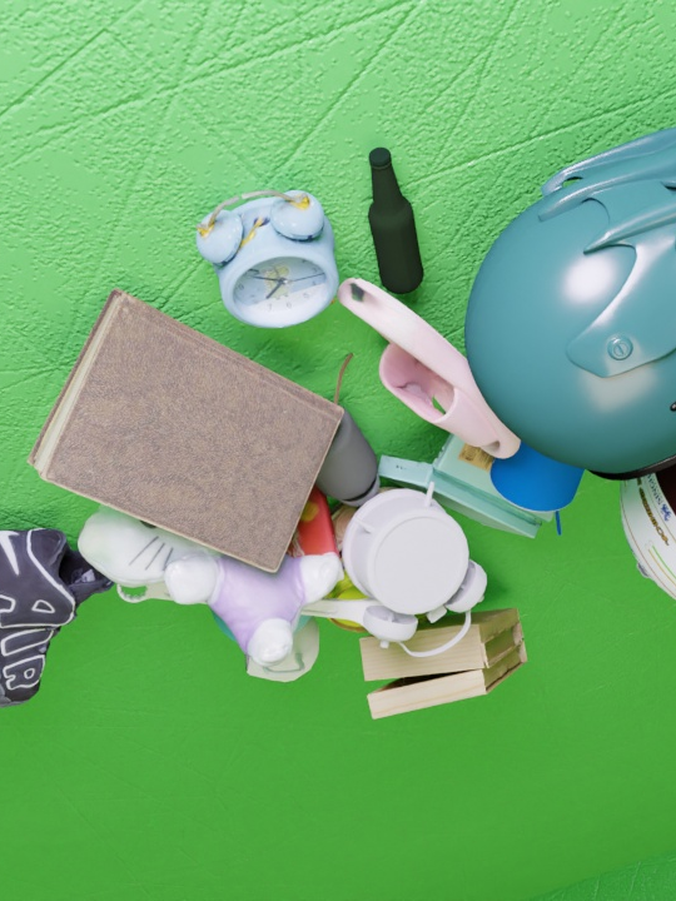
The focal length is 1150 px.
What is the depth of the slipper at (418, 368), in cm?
89.1
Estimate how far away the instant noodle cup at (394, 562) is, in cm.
113.2
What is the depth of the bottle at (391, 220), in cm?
79.7
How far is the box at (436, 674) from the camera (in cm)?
123.9
